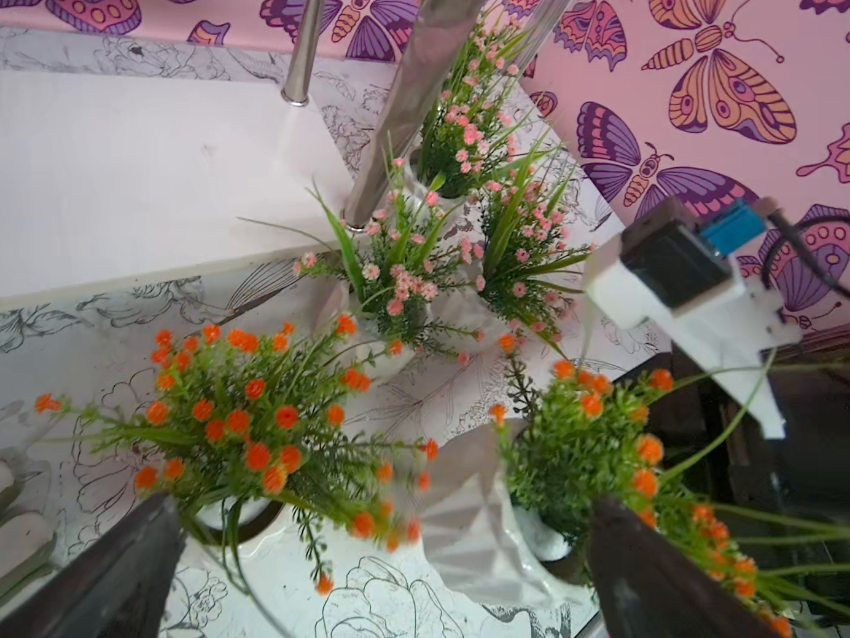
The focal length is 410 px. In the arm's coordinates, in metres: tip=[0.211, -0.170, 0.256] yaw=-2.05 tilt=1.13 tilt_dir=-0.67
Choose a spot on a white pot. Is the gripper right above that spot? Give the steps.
White pot: at (481, 555)
Going straight down, the gripper lands at: (248, 572)
Offset right in the picture ≈ 0.099 m
Offset up in the picture ≈ 0.003 m
Picture right, in the arm's axes = (cos(yaw), sin(yaw)) = (cos(-2.05), sin(-2.05)) = (-0.461, -0.887)
Picture up, in the arm's axes = (-sin(yaw), cos(yaw)) = (0.887, -0.461)
Move = offset right × picture right + offset up × picture up = 0.099 × (-0.461, -0.887) + 0.003 × (0.887, -0.461) = (-0.043, -0.089) m
Target = tip + move = (0.211, -0.170) + (-0.043, -0.089) = (0.168, -0.259) m
Distance to move = √((-0.043)² + (-0.089)²) = 0.099 m
Lined up (within 0.02 m)? 0.099 ≥ 0.02, so no
